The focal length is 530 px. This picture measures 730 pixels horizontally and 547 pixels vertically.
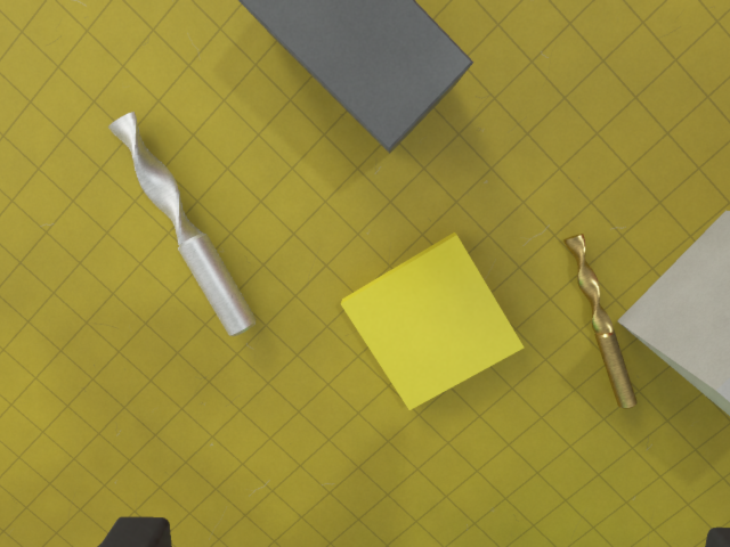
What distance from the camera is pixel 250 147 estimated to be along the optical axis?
202 millimetres

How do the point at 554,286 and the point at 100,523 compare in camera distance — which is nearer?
the point at 554,286

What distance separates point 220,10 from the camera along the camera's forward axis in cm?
19.3

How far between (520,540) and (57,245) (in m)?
0.23

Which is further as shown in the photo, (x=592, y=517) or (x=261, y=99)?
(x=592, y=517)

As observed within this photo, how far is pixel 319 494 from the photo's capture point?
231 millimetres

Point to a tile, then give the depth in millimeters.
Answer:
(431, 321), 204 millimeters

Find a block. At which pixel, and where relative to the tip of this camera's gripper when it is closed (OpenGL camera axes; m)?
(370, 57), offset (-0.009, 0.101, -0.065)

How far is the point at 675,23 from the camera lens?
0.611 feet

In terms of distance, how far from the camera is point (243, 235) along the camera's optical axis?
209mm

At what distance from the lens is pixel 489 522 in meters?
0.23

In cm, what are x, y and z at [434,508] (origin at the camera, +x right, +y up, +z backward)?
(3.0, -10.2, -23.0)

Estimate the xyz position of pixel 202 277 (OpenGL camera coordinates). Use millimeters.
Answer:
(-62, -1, -201)

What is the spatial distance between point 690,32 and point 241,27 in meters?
0.16

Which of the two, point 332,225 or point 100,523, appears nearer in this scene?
point 332,225

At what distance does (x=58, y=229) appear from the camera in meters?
0.21

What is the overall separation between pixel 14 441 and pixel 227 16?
7.93 inches

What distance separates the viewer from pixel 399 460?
22.6cm

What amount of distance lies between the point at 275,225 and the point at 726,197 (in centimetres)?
16.9
